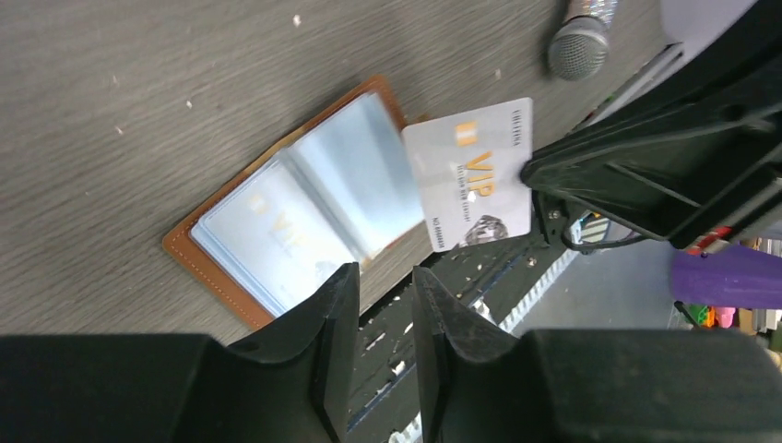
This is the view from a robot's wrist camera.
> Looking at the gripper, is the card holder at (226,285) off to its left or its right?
Pretty sure it's left.
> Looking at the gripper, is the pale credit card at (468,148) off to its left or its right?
Pretty sure it's right.
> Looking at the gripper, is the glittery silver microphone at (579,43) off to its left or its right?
Pretty sure it's right.
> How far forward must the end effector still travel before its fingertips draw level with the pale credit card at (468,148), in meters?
Around 0.058 m to go.
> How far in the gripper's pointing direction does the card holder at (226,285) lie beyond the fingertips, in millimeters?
34 mm more.
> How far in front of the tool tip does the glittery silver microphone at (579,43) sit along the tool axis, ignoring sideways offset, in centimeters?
That'd be 26.1 cm.
